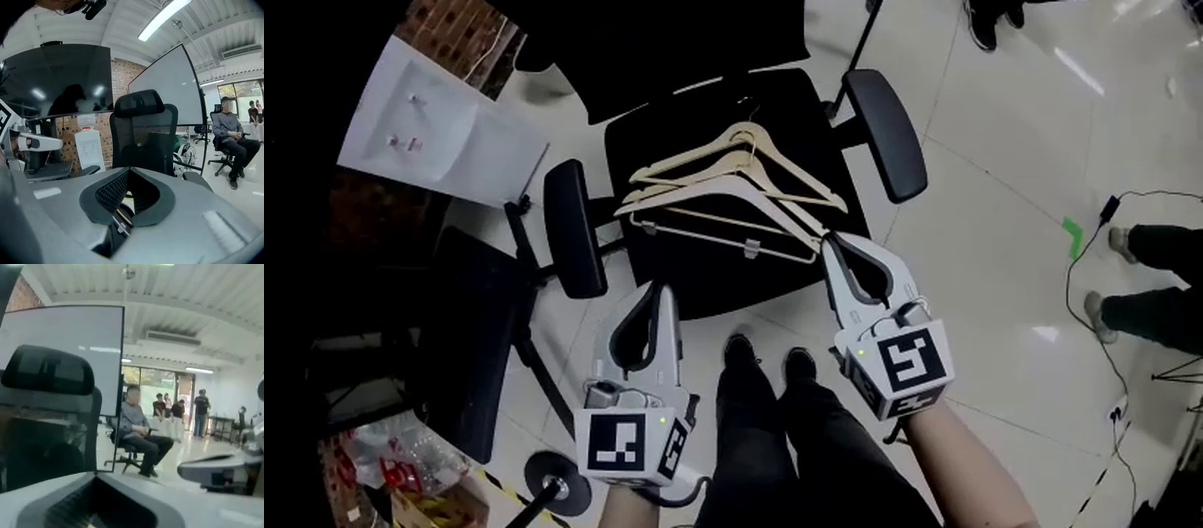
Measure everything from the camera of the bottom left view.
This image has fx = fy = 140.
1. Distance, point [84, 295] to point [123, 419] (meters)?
2.22 metres.
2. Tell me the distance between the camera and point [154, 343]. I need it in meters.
3.60 metres.
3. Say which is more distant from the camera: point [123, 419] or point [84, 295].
Point [84, 295].
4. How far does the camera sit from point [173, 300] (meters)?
2.31 metres.
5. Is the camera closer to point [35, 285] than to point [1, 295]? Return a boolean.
False
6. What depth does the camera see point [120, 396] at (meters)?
0.92 metres.
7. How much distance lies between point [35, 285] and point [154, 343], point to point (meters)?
2.89 metres.
